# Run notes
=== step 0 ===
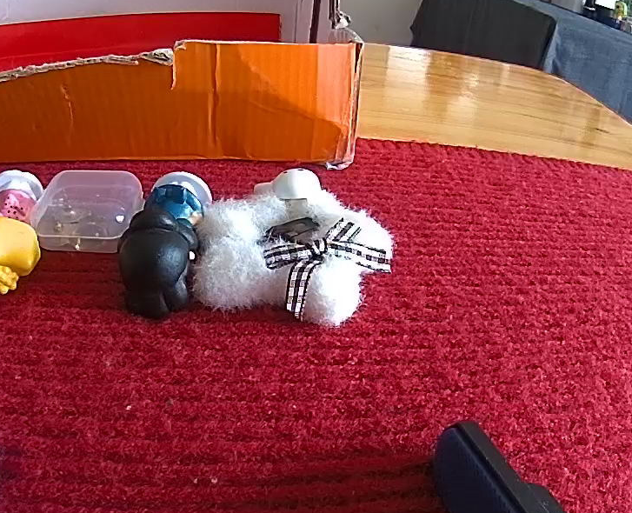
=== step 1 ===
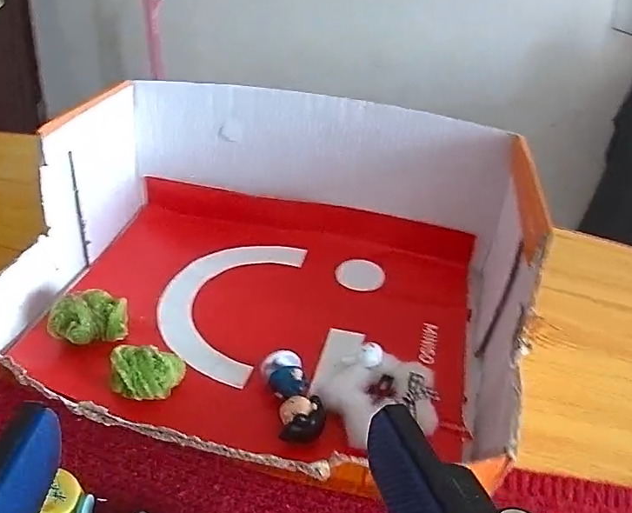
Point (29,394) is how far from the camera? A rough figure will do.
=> 10 inches
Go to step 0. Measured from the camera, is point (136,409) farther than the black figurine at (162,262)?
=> no
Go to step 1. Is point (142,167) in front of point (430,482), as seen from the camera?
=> no
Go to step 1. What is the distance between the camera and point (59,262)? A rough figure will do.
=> 13 inches
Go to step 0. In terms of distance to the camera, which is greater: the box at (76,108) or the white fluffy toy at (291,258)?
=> the box
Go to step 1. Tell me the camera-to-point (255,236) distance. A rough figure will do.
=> 16 inches
